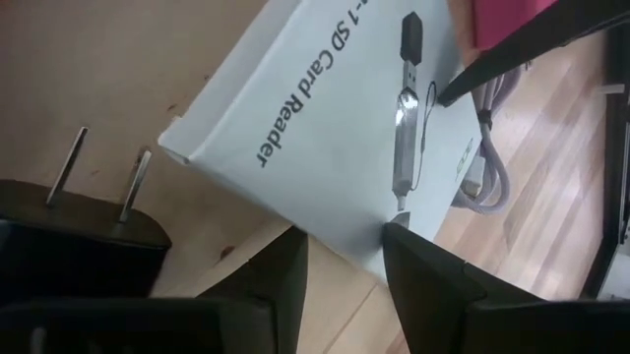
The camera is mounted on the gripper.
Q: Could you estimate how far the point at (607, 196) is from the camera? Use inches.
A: 19.3 in
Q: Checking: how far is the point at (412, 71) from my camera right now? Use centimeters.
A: 10.8 cm
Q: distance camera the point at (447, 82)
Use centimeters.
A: 12.5 cm
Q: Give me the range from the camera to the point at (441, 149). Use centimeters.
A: 13.1 cm
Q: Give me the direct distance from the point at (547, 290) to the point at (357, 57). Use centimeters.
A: 42.8 cm
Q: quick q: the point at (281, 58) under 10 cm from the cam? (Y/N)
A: Y
